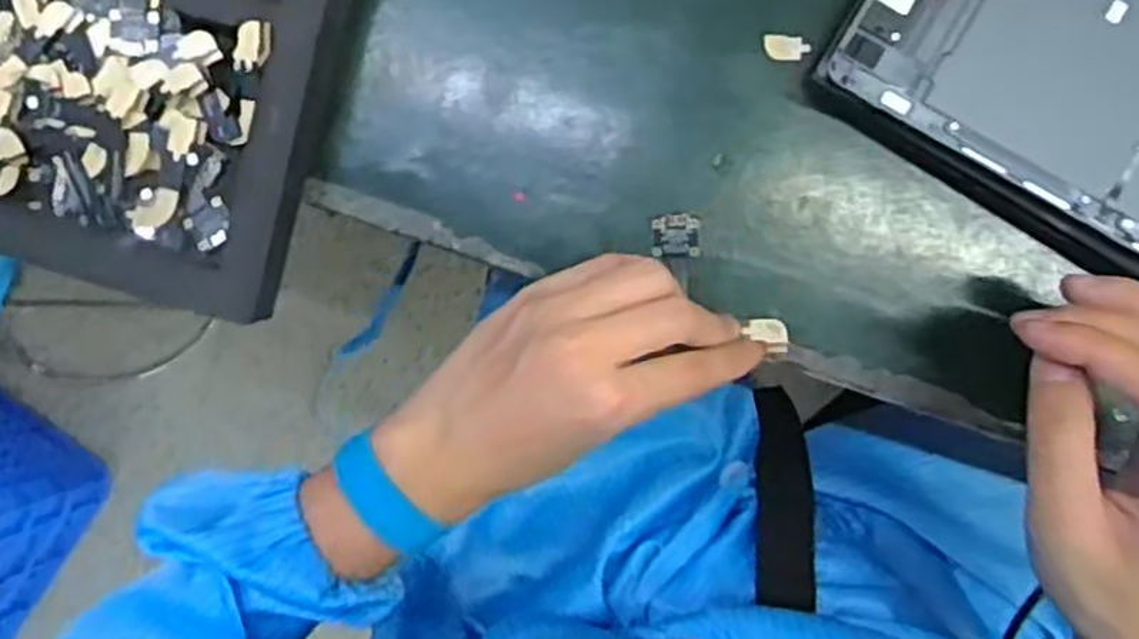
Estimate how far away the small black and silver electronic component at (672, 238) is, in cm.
41.8
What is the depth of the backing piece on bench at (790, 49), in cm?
41.1
